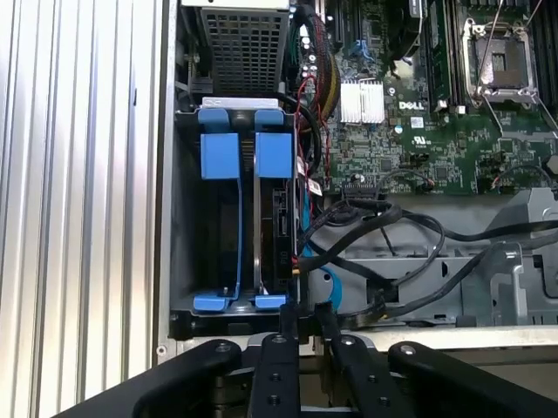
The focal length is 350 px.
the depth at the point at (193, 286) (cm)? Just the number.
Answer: 25.6
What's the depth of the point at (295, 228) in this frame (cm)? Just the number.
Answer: 19.9
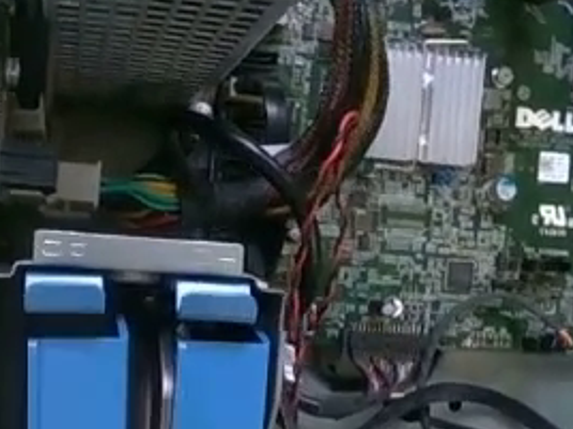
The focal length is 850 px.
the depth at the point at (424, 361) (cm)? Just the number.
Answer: 33.5
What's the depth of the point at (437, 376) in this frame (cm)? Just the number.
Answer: 34.9
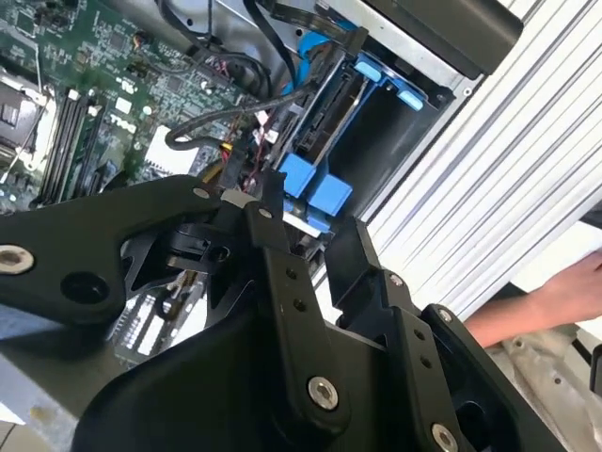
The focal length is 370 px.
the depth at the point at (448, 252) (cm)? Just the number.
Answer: 45.8
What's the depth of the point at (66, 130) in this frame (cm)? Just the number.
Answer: 36.6
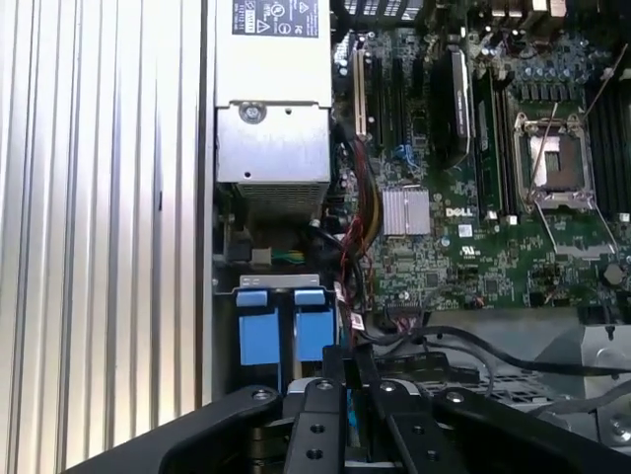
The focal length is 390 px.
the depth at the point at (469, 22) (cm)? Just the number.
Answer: 38.4
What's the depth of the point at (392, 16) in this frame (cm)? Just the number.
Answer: 37.3
